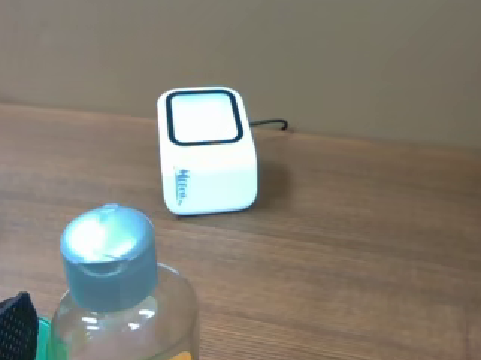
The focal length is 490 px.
How wide does the white barcode scanner seen at [206, 145] measure? [centimeters]
Answer:
9.0 cm
Can you tell how far the bottle seen at [123, 330] is from the camera? [centimeters]
Answer:
16.9 cm
depth of the white barcode scanner seen at [206, 145]
[centimeters]
Answer:
46.4 cm
